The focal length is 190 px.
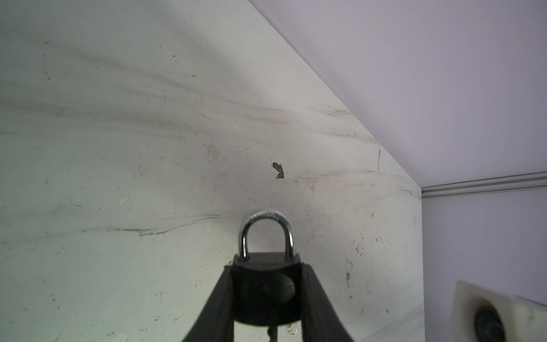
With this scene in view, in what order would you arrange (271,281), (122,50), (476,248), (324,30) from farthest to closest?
(476,248)
(324,30)
(122,50)
(271,281)

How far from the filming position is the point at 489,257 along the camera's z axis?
53.1 cm

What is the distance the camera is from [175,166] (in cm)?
25.5

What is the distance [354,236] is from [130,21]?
1.745ft

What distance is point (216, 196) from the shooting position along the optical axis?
27.7 centimetres

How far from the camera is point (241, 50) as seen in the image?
35.8 centimetres

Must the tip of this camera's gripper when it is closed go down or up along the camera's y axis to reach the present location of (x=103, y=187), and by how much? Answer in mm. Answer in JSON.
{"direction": "up", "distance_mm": 31}

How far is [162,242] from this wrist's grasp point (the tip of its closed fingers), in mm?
188

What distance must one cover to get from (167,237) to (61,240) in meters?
0.092

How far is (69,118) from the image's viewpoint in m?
0.206

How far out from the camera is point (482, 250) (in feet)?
1.791

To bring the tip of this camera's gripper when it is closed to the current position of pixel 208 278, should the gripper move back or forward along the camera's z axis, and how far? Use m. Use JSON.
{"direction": "forward", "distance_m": 0.155}

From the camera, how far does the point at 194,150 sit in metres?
0.273

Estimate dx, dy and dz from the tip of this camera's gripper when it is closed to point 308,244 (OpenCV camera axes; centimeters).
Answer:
(7.4, 7.9, 25.9)

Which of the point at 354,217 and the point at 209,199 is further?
the point at 354,217

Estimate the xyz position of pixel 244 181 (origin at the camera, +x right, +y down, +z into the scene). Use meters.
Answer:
(-0.039, 0.019, 0.306)

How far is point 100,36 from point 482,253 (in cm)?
94.6

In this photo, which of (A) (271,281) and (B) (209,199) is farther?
(B) (209,199)

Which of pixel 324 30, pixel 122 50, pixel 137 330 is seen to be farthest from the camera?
pixel 324 30

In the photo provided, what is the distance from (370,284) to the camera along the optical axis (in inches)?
16.87

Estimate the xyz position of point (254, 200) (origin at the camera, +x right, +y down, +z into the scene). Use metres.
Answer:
(-0.023, 0.048, 0.309)

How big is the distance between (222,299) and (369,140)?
0.584 m

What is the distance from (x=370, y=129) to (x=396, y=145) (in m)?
0.102

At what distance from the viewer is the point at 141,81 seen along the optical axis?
0.253 meters

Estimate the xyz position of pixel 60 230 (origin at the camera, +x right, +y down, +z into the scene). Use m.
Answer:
(-0.201, 0.057, 0.186)

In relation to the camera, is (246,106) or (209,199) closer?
(209,199)

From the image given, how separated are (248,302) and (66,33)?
328 millimetres
